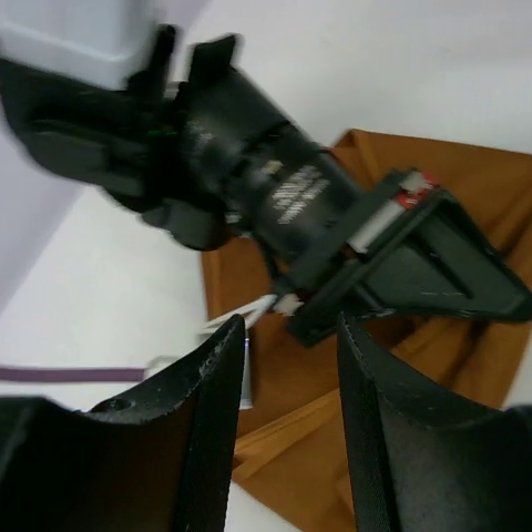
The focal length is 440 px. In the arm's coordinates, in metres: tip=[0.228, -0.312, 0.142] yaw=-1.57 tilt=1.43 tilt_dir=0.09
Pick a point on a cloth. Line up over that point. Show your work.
Cloth: pixel (531, 202)
Where the gripper would land: (410, 401)
Error right in the image ~ 0.091 m
Error up in the image ~ 0.101 m
Image right, in the arm's axes = (cos(yaw), sin(yaw)) = (cos(-1.57), sin(-1.57)) = (0.001, -1.000)
Image up, in the arm's axes = (-sin(yaw), cos(yaw)) = (1.000, 0.001)
Move = error right * image right + error up * image up = 0.091 * (0.001, -1.000) + 0.101 * (1.000, 0.001) = (0.101, -0.091) m
Target = tip + move = (0.228, -0.312) + (0.101, -0.091) = (0.329, -0.403) m
Distance to move = sqrt(0.101**2 + (-0.091)**2) = 0.136 m
Lined up before moving (within 0.02 m)? 0.136 >= 0.02, so no
